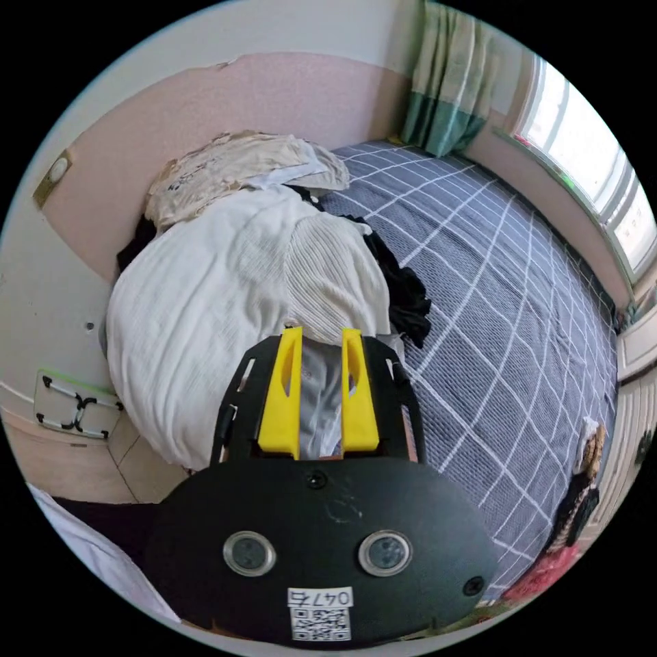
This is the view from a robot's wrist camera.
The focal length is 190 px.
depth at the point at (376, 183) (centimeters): 64.0
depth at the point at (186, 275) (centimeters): 22.2
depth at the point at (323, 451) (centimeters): 29.5
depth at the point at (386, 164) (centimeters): 72.4
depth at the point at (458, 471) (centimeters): 30.1
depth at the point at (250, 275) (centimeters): 24.2
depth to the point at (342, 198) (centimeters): 58.4
